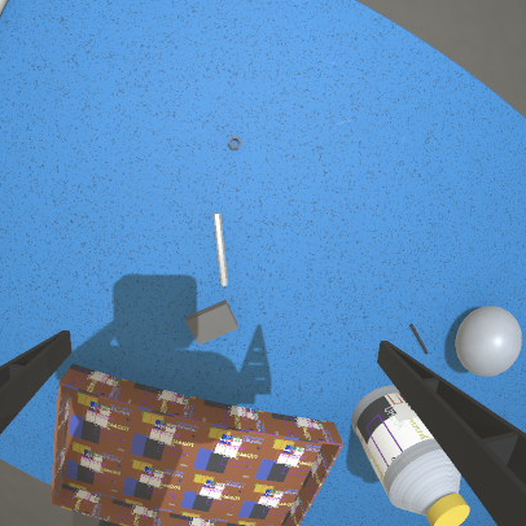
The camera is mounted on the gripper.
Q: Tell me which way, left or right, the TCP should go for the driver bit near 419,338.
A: Right
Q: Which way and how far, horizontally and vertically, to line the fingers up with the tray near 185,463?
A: Left: 4.2 cm; down: 22.1 cm
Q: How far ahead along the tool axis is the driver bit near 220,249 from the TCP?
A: About 20.3 cm
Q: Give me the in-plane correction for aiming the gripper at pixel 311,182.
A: Right: 6.8 cm; up: 5.2 cm
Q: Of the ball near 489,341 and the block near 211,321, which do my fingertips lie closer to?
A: The block
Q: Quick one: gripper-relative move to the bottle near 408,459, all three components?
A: Right: 13.7 cm; down: 14.9 cm; forward: 11.3 cm
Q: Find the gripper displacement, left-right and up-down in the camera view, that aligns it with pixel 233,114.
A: Right: 0.5 cm; up: 10.5 cm
